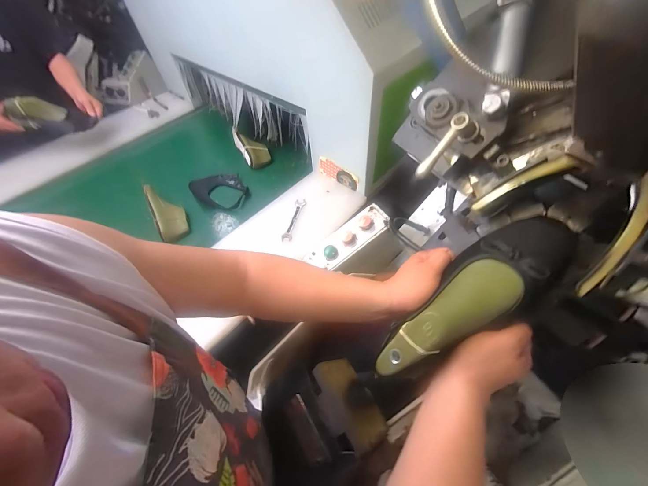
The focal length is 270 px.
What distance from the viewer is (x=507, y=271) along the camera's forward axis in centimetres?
30.1

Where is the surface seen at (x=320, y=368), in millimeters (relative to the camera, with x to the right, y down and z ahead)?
(-5, 175, 385)

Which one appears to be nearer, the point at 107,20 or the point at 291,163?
the point at 291,163

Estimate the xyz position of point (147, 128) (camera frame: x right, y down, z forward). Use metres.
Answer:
(-0.859, -0.558, 1.339)

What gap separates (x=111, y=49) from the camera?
1.47m

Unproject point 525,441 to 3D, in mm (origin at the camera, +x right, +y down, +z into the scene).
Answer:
(414, 408, 564)

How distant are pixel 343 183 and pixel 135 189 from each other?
987mm

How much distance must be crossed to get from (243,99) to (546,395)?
1272 millimetres

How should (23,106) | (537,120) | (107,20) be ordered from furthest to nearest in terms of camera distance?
(107,20) → (23,106) → (537,120)

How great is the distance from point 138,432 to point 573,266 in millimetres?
426

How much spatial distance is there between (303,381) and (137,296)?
24.4cm

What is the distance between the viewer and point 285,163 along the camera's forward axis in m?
1.11

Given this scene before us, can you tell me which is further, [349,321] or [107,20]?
[107,20]

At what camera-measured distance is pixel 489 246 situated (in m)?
0.32

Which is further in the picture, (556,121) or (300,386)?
(300,386)

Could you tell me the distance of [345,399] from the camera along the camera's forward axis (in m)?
0.37

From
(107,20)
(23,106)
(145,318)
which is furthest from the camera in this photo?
(107,20)

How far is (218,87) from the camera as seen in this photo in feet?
3.62

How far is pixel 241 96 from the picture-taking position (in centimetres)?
105.6

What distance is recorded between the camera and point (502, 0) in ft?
0.94

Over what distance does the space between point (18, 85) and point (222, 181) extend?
2.897ft

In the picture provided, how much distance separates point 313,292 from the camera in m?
0.38

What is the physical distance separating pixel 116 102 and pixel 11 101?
1.987 feet
